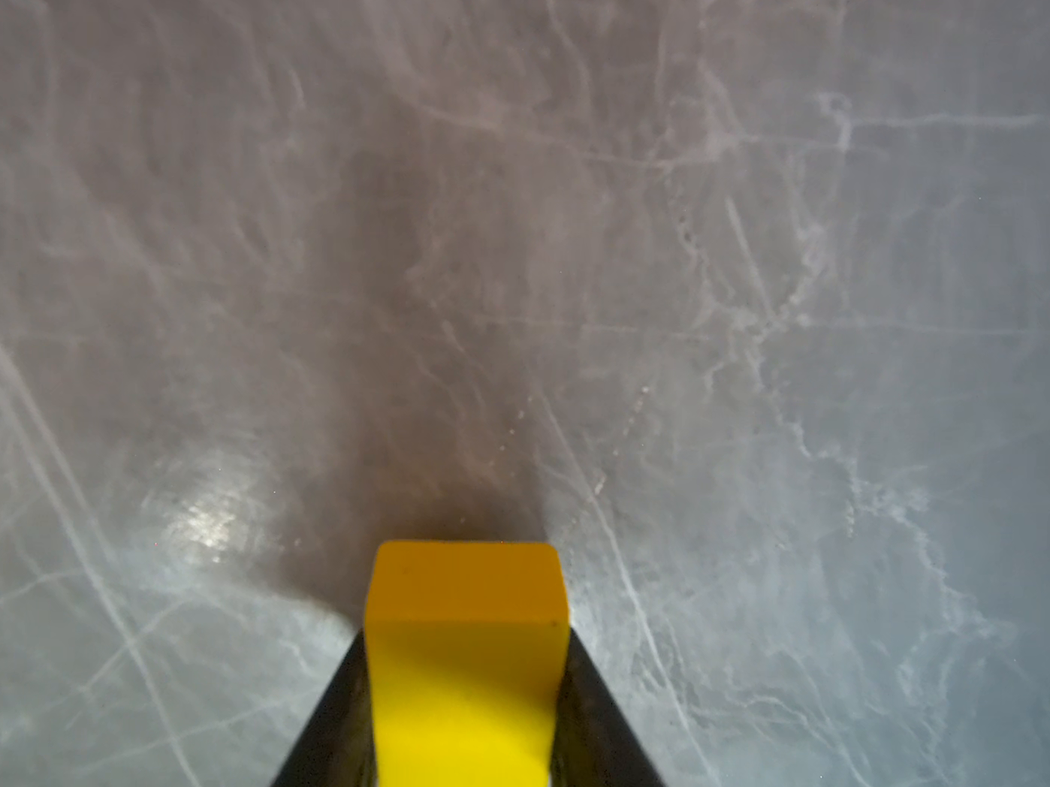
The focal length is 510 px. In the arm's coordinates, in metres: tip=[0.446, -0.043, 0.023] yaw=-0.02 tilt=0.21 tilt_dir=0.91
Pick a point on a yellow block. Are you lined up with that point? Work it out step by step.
Yellow block: pixel (464, 676)
Spot straight below the gripper: (467, 654)
Gap right in the image ≈ -0.002 m
Gap up in the image ≈ 0.008 m (measured parallel to the ground, though from here the point appears below the landing spot)
Image right, in the arm's axes = (cos(yaw), sin(yaw)) = (cos(-0.02), sin(-0.02)) = (1.000, -0.020)
Image up, in the arm's axes = (-sin(yaw), cos(yaw)) = (0.020, 1.000)
Move = gap right * image right + gap up * image up = -0.002 * (1.000, -0.020) + 0.008 * (0.020, 1.000) = (-0.002, 0.008) m
Goal = tip + move = (0.446, -0.043) + (-0.002, 0.008) = (0.444, -0.035) m
Distance to move = sqrt((-0.002)^2 + 0.008^2) = 0.008 m
Lined up (within 0.02 m)? 0.008 < 0.02, so yes
